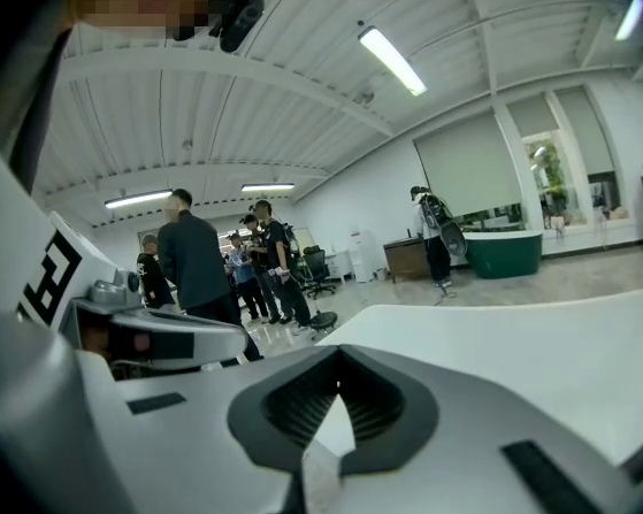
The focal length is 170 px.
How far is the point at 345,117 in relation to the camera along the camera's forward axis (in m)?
2.254

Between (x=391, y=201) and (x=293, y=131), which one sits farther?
(x=391, y=201)

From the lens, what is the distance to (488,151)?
178.5 cm

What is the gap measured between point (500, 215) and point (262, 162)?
4.290 m

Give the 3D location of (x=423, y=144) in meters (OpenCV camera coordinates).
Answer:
(1.843, -2.106, 2.545)

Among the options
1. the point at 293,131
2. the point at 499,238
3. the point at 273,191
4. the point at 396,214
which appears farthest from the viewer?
the point at 273,191

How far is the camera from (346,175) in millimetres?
3890

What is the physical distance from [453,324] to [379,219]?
3.293 metres

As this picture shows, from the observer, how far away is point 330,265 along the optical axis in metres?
4.249

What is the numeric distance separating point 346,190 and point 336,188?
0.331m

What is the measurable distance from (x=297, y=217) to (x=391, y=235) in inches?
112.20

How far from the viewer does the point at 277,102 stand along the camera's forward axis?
5.615 feet

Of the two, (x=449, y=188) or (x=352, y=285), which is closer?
(x=449, y=188)

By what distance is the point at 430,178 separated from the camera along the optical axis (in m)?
2.646

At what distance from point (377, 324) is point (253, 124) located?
2.722 metres

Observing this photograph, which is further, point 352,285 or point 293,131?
point 352,285

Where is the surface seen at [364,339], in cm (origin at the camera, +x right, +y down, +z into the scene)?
(19.3, 38.9, 75.0)

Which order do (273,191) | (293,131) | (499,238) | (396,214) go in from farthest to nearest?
1. (273,191)
2. (396,214)
3. (293,131)
4. (499,238)

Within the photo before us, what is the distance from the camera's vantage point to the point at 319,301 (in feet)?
10.460

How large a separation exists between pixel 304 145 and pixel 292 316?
2.948 m

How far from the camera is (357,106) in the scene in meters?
1.937

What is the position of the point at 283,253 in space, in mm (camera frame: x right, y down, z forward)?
(-436, -39, 1984)

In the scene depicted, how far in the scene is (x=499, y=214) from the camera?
6.337 feet
